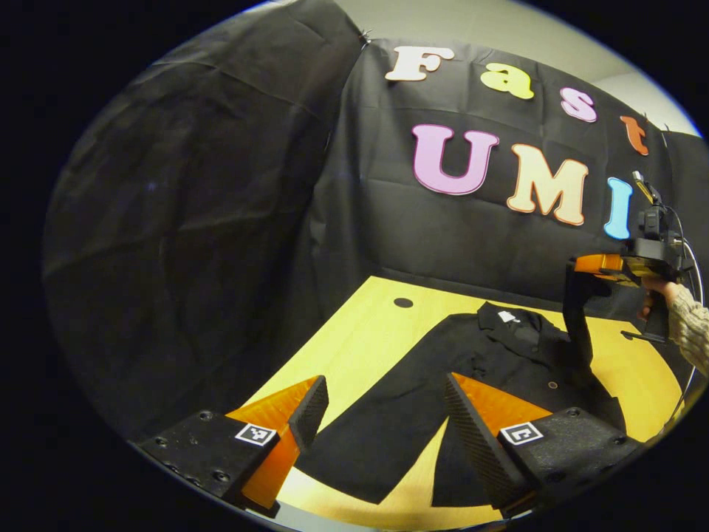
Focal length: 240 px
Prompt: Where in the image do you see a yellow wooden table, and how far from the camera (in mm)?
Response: column 359, row 347, 387 mm

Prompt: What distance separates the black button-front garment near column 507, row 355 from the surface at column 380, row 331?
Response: 258 mm

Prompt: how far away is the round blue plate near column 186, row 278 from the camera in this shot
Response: not visible

